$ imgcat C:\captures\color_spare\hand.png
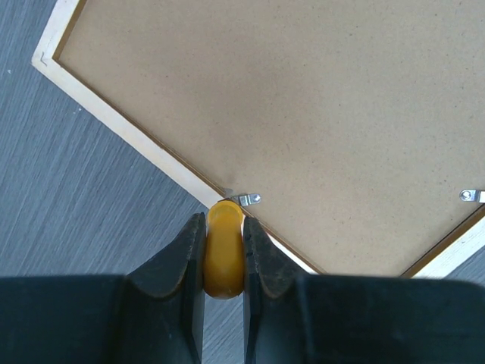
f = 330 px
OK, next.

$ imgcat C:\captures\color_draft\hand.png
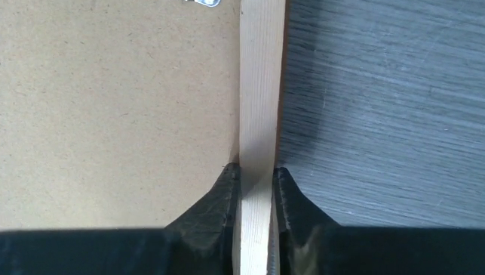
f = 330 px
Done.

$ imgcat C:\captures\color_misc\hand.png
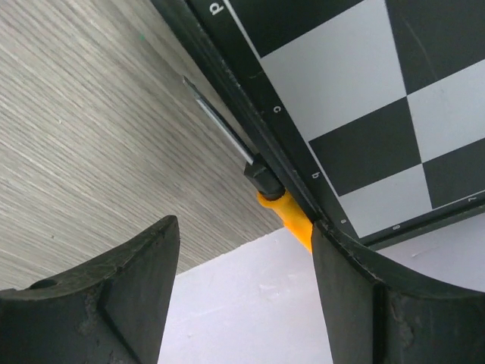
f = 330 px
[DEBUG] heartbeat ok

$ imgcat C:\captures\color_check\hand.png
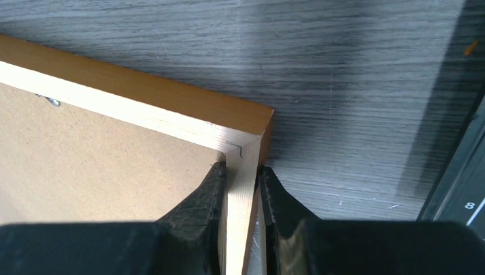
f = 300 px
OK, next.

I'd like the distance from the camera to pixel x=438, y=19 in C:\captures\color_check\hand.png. About 8.6 cm
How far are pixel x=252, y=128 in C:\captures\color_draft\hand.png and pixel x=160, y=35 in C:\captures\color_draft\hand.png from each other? About 5.0 cm
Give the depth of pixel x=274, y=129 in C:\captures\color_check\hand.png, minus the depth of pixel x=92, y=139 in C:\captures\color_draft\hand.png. -2.3 cm
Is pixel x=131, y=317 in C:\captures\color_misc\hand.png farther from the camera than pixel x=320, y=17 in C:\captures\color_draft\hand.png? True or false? False
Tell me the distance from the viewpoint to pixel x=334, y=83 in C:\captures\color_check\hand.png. About 11.1 cm
